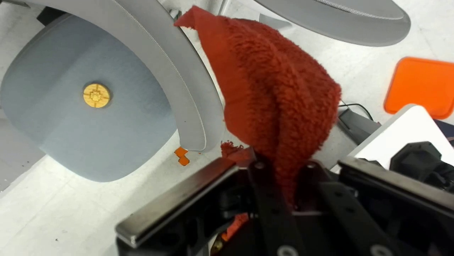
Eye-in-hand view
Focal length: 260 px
The span of the yellow disc from edge to edge is 3 inches.
The image puts the chair seat at a depth of 32 inches.
